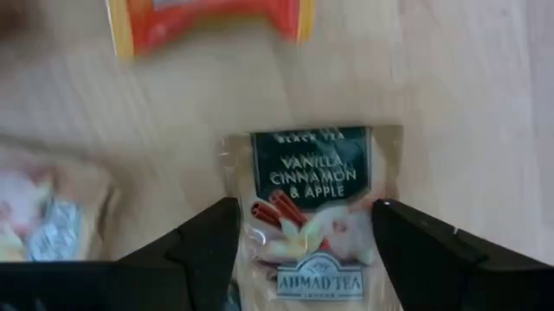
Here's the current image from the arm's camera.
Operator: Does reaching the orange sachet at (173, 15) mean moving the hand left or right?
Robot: left
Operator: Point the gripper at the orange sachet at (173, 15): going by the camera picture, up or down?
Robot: up
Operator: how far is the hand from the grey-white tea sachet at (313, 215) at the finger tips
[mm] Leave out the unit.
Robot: 11
